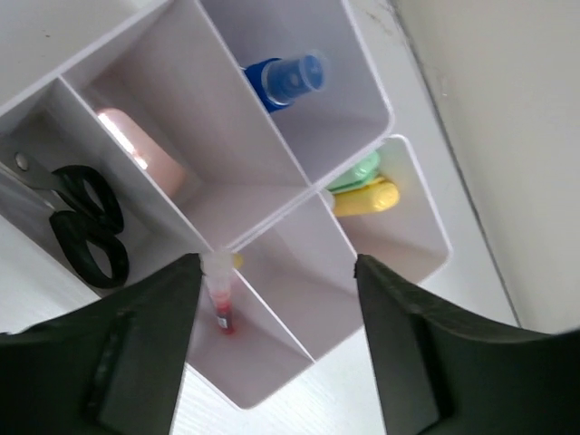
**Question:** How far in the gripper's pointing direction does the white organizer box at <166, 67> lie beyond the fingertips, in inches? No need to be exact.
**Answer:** 3 in.

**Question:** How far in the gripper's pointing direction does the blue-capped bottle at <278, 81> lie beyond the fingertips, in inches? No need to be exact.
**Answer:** 2 in.

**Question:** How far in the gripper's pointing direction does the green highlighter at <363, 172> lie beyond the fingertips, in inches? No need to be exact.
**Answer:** 2 in.

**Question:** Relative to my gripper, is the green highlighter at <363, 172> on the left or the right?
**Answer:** Right.

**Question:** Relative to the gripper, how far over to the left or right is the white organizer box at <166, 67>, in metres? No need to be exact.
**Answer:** Left: 0.05 m.

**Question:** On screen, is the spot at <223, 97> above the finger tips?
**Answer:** Yes.

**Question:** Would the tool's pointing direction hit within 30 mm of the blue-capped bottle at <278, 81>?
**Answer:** No.

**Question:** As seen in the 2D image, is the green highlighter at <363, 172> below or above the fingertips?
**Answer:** Above.

